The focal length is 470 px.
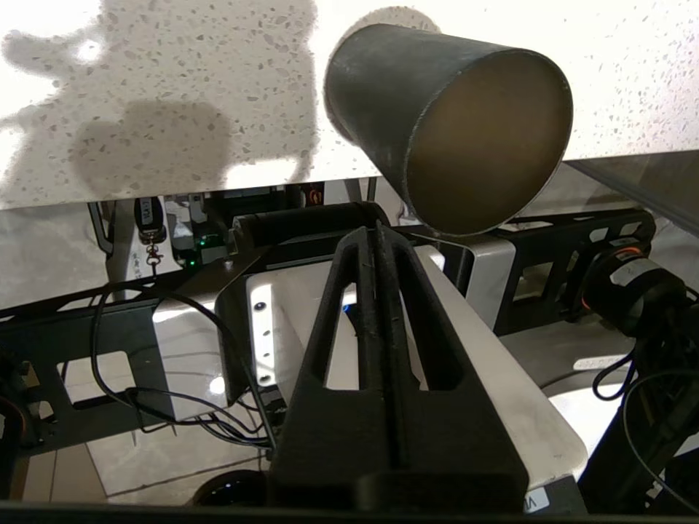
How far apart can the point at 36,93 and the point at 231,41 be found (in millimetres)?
96

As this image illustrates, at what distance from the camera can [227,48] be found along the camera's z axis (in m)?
0.24

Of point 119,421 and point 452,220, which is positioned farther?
point 119,421

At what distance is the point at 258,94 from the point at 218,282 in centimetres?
20.4

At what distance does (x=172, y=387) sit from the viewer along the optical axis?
431 millimetres

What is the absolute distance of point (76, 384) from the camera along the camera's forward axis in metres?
0.41

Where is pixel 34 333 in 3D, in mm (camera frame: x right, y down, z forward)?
(-248, 56, 360)

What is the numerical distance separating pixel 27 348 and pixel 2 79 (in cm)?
23.9

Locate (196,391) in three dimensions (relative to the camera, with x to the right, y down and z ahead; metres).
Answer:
(-0.147, 0.123, 0.443)

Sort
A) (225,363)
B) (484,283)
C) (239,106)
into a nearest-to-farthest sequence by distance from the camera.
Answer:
(239,106), (225,363), (484,283)

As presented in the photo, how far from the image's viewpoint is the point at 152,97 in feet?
0.78

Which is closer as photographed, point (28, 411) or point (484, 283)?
point (28, 411)

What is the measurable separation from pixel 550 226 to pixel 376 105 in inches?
15.68

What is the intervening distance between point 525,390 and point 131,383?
33.5cm

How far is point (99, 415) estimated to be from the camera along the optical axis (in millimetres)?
427

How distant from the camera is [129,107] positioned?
234 mm

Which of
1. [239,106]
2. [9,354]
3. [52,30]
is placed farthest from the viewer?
[9,354]

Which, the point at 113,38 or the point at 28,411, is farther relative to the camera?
the point at 28,411

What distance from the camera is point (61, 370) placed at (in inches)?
15.60

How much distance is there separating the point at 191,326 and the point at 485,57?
1.061 ft

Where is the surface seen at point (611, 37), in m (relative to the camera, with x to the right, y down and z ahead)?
(0.181, -0.155, 0.333)

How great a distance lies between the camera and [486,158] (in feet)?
0.72

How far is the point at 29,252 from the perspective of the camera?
1167 millimetres
